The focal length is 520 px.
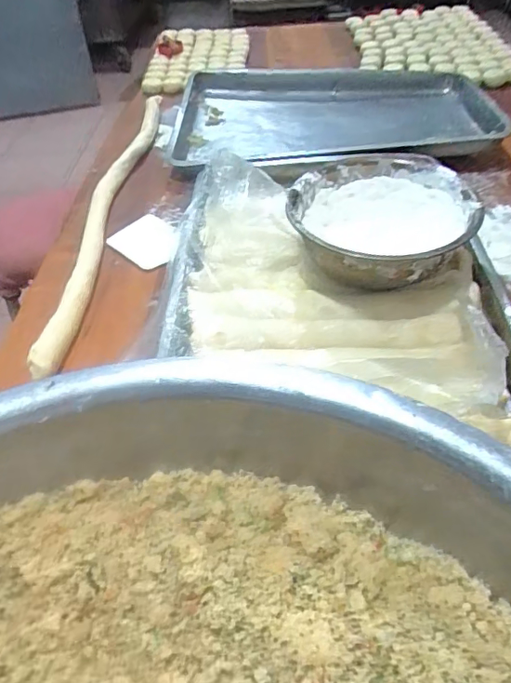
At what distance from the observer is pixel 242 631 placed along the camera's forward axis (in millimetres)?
324

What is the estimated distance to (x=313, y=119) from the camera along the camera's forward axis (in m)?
1.119

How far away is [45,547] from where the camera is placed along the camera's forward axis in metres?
0.369

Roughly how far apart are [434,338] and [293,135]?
709mm

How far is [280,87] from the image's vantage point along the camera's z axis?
1196 mm

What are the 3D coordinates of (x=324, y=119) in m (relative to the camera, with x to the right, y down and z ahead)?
(0.148, -0.473, 1.104)

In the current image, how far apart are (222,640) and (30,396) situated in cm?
20.9

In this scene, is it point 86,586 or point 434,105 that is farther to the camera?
point 434,105

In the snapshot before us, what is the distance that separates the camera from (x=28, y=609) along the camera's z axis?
36.5 centimetres

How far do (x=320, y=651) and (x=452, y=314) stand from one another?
40.5 cm

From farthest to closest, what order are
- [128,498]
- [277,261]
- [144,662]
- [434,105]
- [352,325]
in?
1. [434,105]
2. [277,261]
3. [352,325]
4. [128,498]
5. [144,662]

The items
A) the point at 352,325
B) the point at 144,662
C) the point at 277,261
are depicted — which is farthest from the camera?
the point at 277,261

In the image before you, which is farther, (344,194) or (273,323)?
(344,194)

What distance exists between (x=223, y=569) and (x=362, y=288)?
0.375m

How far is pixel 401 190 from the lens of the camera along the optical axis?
27.84 inches

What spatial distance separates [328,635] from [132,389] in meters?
0.207

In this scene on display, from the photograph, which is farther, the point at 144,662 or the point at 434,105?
the point at 434,105

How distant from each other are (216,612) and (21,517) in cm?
15.9

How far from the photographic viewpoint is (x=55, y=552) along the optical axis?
1.209 feet

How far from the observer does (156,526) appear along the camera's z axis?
37.5 centimetres

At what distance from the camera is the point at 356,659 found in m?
0.308

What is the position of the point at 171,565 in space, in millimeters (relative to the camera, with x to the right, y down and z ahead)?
(-57, 151, 350)

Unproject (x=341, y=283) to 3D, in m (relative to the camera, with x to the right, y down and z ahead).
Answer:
(0.103, -0.070, 0.622)
